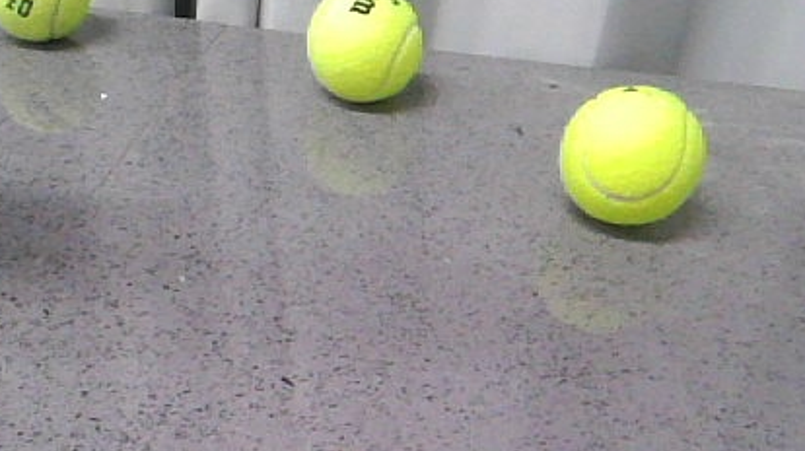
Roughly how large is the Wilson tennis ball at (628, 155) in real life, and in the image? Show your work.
Real size: about 6.6 cm
Opposite edges: (560, 155), (706, 155)
Size in pixels = 706 - 560 = 146 px
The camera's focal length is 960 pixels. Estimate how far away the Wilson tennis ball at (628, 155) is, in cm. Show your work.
Distance = focal length * real size / size in pixels = 960 * 6.6 / 146 = 43.4 cm
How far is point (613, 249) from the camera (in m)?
0.460
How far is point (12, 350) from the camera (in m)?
0.370
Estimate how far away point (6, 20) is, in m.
0.593
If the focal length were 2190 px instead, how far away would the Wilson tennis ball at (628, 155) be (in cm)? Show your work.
Distance = focal length * real size / size in pixels = 2190 * 6.6 / 146 = 99.0 cm
